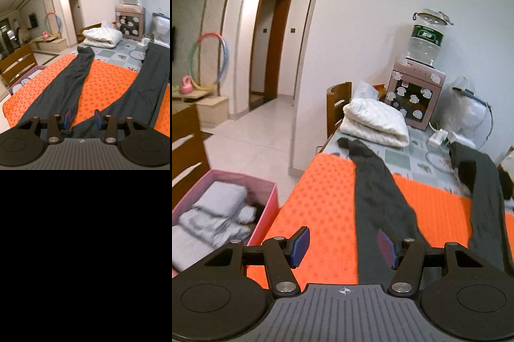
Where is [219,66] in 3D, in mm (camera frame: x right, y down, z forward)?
(-1681, -1463, 2028)

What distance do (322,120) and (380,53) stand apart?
60.4cm

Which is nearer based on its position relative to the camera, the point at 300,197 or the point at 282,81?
the point at 300,197

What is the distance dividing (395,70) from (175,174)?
1043 millimetres

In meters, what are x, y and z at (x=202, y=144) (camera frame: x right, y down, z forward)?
(-0.518, -0.106, 0.589)

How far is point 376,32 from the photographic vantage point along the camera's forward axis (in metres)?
0.97

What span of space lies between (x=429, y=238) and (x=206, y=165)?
0.77 meters

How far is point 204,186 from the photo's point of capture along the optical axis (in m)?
0.55

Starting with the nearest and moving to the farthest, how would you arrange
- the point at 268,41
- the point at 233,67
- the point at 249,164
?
the point at 249,164 → the point at 233,67 → the point at 268,41

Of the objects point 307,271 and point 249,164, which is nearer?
point 307,271

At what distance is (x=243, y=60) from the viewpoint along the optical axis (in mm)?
2126

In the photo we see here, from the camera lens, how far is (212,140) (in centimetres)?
188.8

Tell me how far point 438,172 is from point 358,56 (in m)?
0.86

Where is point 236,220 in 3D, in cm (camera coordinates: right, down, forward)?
(-33.0, 15.0, 53.7)

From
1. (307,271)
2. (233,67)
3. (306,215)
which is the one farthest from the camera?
(233,67)

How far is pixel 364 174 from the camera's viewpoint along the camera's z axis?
0.53 meters

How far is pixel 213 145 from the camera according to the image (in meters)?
1.82

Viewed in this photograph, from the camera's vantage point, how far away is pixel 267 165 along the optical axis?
1.73m

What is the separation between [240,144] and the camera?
1.94 meters

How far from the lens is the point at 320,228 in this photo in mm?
371

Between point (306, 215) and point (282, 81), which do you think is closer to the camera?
point (306, 215)

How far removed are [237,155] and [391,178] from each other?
5.604ft

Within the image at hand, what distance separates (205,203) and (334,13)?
1.22 m
